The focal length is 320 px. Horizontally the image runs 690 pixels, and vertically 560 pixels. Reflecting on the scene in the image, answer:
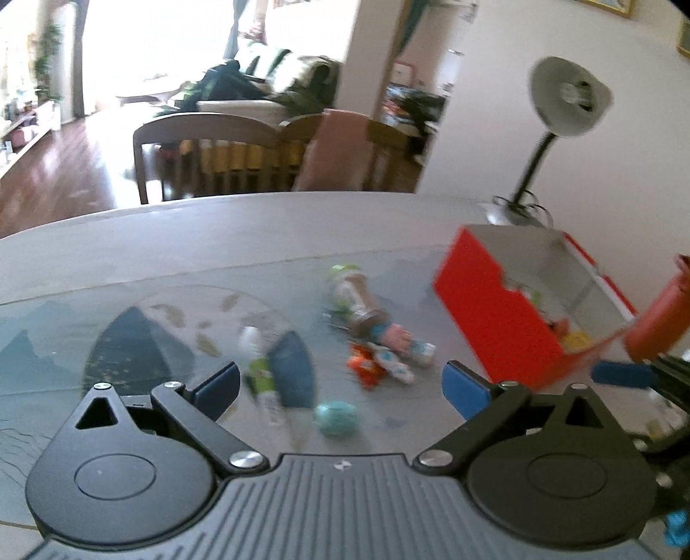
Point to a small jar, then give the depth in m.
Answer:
(356, 297), 0.348 m

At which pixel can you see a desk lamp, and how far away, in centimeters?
(561, 104), 39.0 centimeters

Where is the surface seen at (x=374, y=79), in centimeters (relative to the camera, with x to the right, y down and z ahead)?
(19.4, -129.8, 170.2)

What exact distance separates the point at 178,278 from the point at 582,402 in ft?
1.32

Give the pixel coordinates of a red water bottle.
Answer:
(660, 319)

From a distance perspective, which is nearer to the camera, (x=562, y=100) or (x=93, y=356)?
(x=93, y=356)

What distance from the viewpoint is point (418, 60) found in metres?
3.60

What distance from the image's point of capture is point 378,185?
1139 mm

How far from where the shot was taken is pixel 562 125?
404 millimetres

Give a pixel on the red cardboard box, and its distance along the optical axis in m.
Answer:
(487, 310), 0.352 m

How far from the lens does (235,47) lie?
9.833 ft

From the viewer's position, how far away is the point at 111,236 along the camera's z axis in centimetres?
39.0

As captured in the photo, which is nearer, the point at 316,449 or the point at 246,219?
the point at 316,449

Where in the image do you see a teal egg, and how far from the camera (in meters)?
(335, 417), 0.269 meters

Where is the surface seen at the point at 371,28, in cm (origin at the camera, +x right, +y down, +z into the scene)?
(16.4, -153.9, 145.2)

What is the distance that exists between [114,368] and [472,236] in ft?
1.39

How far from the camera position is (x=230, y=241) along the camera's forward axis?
1.425ft

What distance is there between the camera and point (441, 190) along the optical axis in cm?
114.4

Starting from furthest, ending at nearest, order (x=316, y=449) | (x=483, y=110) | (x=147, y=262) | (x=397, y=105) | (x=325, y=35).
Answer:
(x=397, y=105), (x=325, y=35), (x=483, y=110), (x=147, y=262), (x=316, y=449)

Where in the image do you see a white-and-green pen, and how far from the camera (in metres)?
(259, 379), 0.282 metres

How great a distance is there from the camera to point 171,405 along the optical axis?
79 mm

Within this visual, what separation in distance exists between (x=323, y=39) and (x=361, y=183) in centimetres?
152.0

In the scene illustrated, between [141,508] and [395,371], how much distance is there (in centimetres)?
29.2
